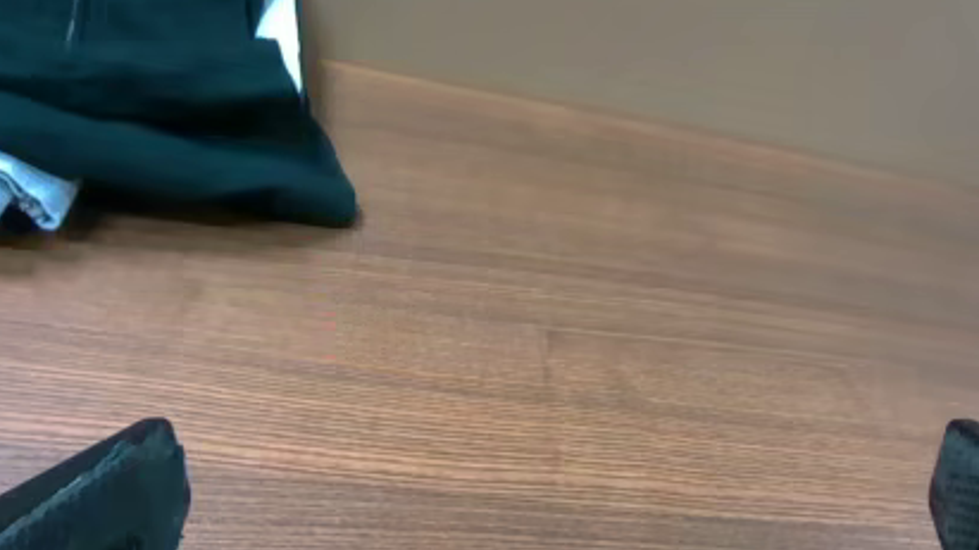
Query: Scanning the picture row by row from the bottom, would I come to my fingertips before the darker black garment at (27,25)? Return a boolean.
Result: true
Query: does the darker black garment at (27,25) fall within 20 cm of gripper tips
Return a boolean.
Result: false
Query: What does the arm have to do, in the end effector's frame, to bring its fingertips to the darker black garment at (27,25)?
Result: 29.0 cm to the left, then 3.1 cm down, then 33.6 cm forward
